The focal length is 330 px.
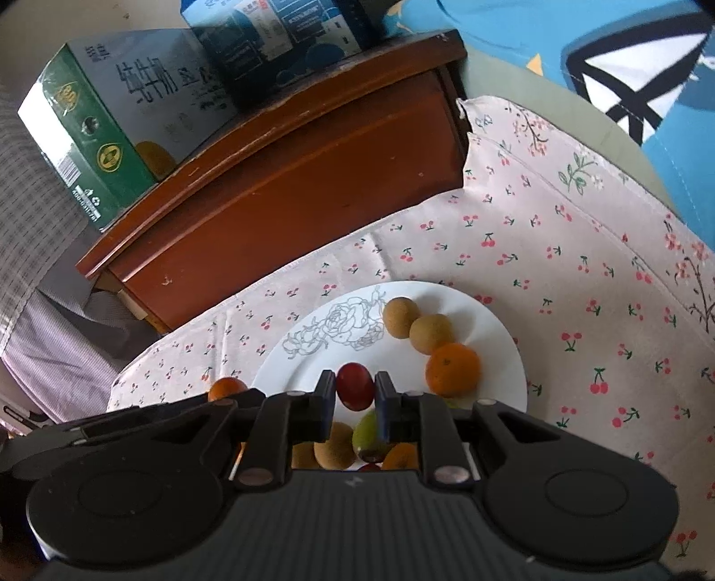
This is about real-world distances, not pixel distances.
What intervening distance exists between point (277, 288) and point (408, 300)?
177 mm

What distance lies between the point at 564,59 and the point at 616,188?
0.08m

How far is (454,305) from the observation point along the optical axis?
22.8 cm

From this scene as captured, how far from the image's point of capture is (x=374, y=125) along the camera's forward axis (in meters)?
0.28

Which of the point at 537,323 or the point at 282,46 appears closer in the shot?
the point at 537,323

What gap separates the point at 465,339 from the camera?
0.21m

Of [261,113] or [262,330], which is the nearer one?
[261,113]

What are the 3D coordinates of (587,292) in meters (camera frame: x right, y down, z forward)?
(0.165, -0.006, 0.192)

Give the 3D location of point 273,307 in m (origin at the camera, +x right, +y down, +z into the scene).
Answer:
(-0.083, 0.007, 0.341)

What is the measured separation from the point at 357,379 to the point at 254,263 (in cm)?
26.8

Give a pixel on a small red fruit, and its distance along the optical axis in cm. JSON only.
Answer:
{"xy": [355, 385], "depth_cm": 13.3}

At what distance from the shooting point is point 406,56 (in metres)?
0.23

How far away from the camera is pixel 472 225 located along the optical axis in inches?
11.46

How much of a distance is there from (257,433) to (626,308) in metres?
0.22

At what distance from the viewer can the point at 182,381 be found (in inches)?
13.08

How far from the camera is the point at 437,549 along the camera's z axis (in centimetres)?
3.8

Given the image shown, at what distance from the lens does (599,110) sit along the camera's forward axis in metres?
0.12

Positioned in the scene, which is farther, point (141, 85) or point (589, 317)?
point (141, 85)
